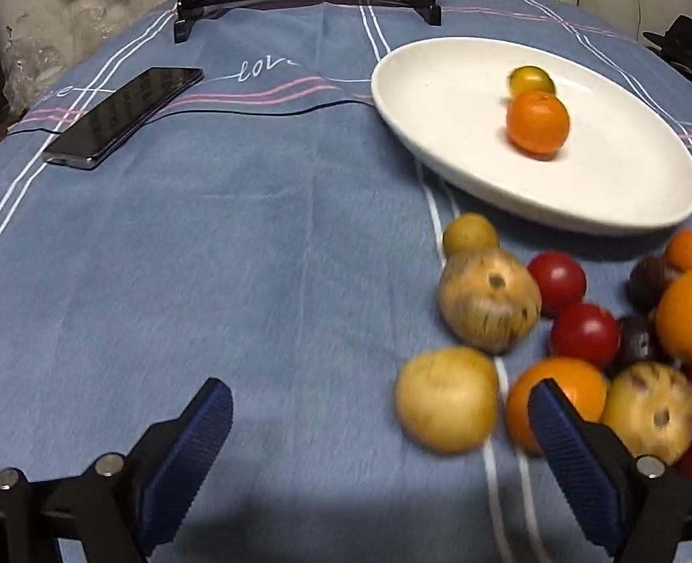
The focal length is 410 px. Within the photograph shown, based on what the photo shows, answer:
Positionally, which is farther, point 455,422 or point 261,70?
point 261,70

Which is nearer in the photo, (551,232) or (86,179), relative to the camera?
(551,232)

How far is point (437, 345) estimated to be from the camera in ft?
0.54

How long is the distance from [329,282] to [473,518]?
0.380ft

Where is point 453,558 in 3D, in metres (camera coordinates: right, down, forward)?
(0.034, 0.094, 0.111)

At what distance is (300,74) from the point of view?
0.30 m

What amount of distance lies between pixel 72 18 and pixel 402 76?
52.25 inches

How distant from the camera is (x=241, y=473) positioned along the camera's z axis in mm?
131

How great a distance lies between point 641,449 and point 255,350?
15.5 centimetres

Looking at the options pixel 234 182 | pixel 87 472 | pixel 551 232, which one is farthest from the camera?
pixel 234 182

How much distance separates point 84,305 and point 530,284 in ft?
0.69

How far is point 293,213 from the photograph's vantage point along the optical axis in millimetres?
212

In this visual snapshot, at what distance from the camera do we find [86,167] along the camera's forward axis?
24.4 cm

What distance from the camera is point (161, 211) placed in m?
0.22

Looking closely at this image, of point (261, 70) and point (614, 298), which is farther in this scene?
point (261, 70)

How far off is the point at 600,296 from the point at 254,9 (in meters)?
0.53

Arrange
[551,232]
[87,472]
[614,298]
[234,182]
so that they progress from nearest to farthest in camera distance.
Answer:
[87,472] → [614,298] → [551,232] → [234,182]

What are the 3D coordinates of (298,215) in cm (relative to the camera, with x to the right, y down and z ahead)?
(-2.5, -3.5, 21.1)

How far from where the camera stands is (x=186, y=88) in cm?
31.5

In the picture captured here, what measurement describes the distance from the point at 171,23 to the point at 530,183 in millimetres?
526

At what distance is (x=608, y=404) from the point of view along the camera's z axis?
0.12 meters

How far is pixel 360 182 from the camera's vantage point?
0.23 m

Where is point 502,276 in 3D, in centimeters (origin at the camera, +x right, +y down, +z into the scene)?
(6.3, -0.2, 15.7)
